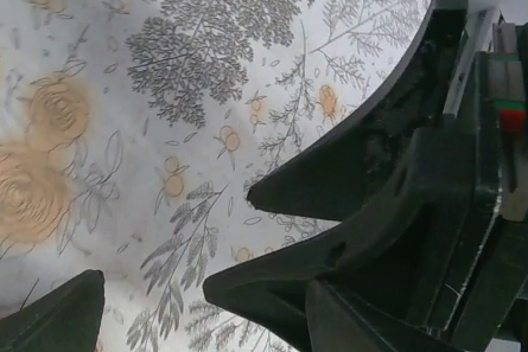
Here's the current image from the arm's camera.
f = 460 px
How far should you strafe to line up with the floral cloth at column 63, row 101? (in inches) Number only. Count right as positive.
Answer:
-2.5
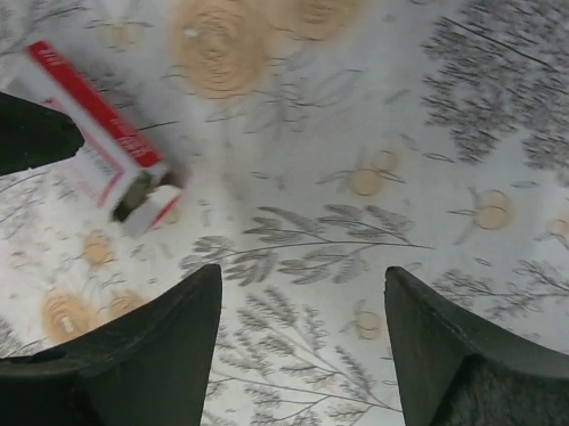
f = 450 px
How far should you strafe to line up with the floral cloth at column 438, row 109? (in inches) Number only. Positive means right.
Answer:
1.9
